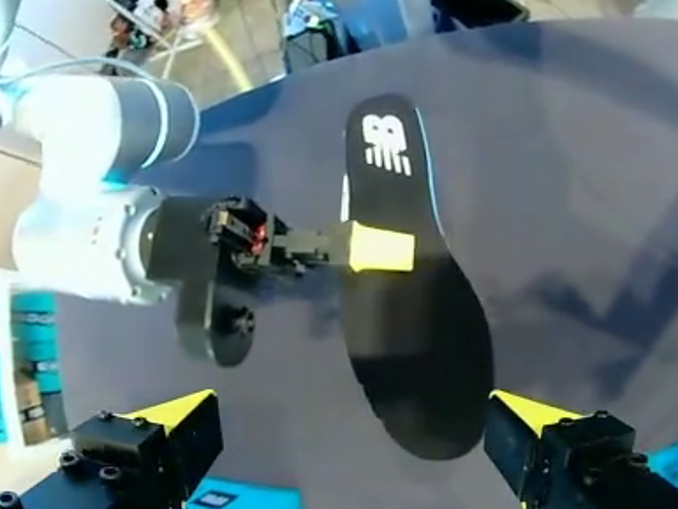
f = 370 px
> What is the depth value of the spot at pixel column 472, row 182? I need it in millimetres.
Roughly 442 mm from the viewpoint.
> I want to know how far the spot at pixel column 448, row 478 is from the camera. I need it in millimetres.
Maybe 398 mm.
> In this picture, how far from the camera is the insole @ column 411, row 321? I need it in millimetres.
Roughly 219 mm from the viewpoint.
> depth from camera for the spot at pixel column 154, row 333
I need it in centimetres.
Roughly 58.9 cm from the viewpoint.
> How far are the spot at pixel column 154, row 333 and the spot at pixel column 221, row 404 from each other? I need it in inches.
My estimate is 7.1 in.
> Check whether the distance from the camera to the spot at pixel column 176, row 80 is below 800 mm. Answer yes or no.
no
